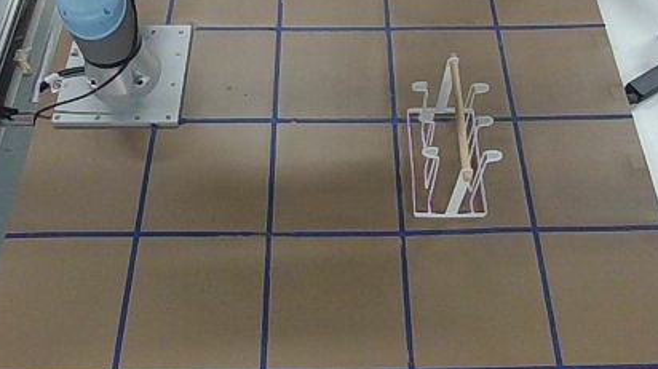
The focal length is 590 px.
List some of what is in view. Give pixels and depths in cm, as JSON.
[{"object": "black power adapter", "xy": [638, 90], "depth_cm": 128.4}]
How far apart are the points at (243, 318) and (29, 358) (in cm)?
35.0
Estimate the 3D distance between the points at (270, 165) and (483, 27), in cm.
56.7
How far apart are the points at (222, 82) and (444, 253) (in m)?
0.566
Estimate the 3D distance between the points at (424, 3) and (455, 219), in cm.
52.7
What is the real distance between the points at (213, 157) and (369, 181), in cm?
30.7
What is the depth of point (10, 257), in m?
1.043
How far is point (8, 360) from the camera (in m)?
0.956
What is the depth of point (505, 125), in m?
1.172
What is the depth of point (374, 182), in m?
1.111
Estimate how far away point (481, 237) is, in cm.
105.5
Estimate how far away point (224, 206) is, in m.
1.090
